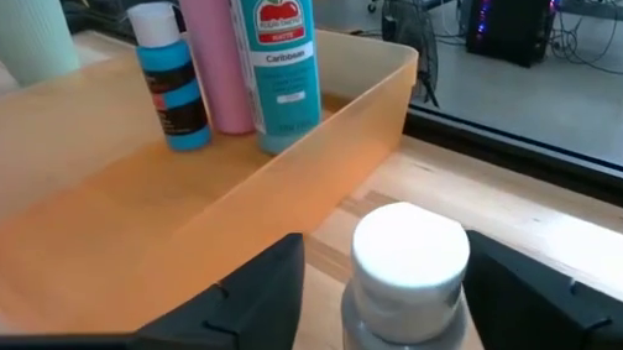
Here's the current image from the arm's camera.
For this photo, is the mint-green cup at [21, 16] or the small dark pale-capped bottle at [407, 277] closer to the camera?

the small dark pale-capped bottle

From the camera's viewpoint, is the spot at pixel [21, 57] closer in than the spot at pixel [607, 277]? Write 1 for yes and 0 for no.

0

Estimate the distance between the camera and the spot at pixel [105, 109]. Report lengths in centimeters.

29.4 cm

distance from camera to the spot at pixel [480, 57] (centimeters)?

255.3 cm

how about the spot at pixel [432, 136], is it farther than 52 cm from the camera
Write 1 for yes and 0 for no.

0

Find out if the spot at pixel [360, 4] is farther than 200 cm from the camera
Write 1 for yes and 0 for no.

1

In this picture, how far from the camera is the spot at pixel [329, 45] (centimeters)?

31.0 cm

